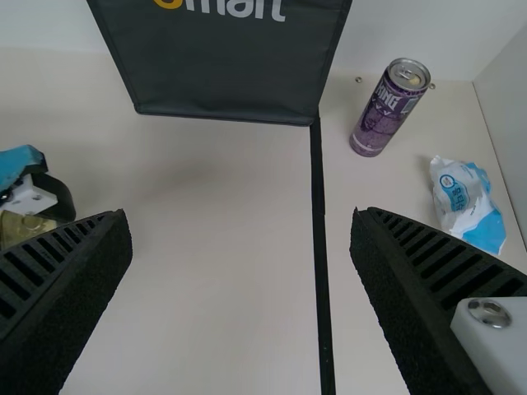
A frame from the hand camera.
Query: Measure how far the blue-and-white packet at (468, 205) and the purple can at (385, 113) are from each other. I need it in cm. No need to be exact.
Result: 17
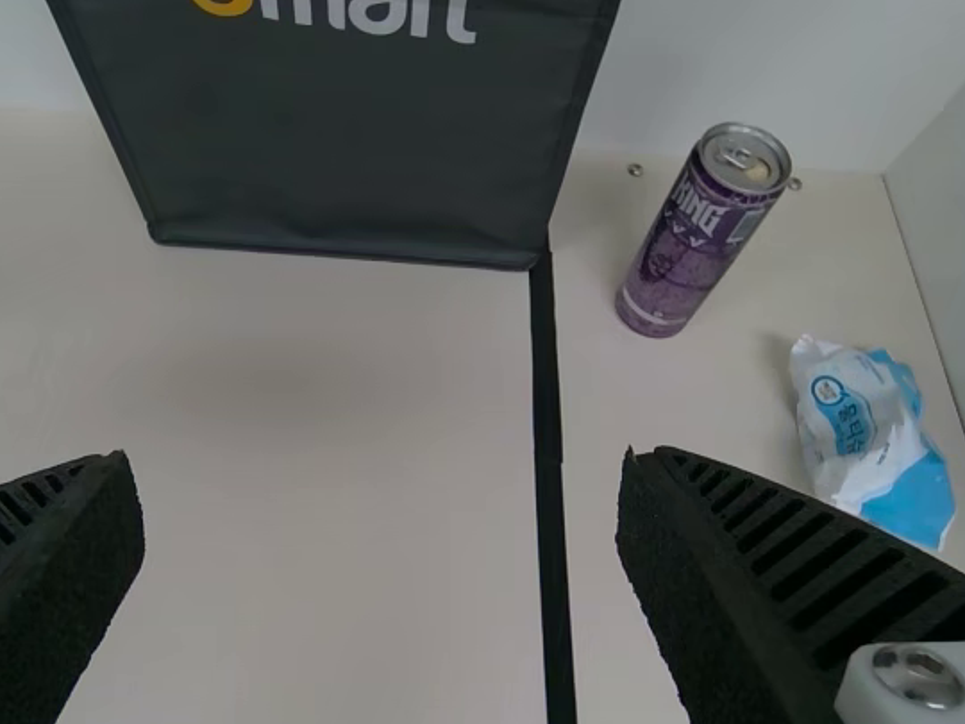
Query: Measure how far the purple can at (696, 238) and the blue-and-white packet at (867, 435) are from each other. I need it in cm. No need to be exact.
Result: 17
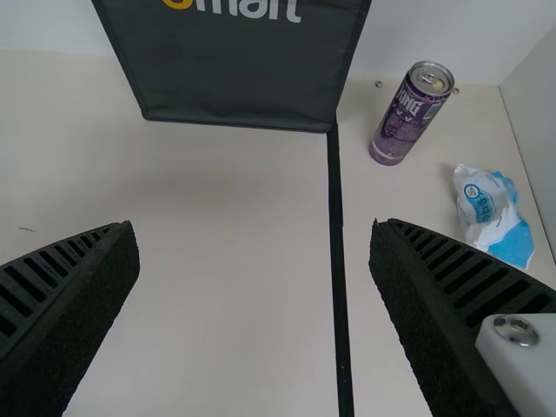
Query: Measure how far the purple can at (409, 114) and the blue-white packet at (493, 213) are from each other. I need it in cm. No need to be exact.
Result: 17
